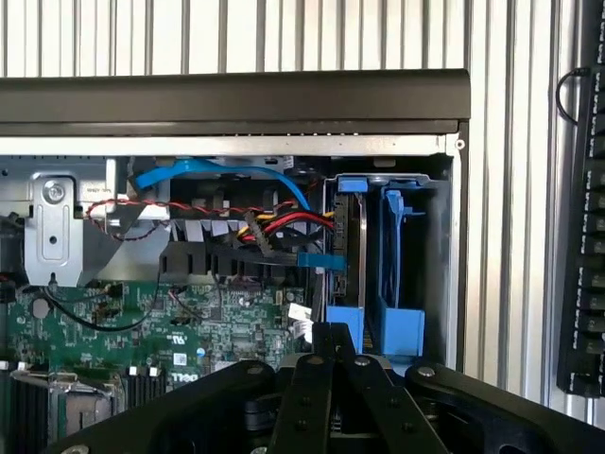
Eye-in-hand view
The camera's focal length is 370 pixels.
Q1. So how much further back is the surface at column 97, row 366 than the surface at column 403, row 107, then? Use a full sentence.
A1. The range offset of the surface at column 97, row 366 beyond the surface at column 403, row 107 is 18 centimeters.

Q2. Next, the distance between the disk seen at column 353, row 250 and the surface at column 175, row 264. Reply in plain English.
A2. Straight-line distance, the disk seen at column 353, row 250 to the surface at column 175, row 264: 15 centimeters.

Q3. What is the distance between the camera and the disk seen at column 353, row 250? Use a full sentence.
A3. The distance between the lens and the disk seen at column 353, row 250 is 22 centimeters.

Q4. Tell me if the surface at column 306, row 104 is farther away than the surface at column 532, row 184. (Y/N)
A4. N.

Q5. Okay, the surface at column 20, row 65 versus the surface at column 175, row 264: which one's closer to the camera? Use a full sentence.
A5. For the surface at column 20, row 65 versus the surface at column 175, row 264, closer to the camera is the surface at column 175, row 264.

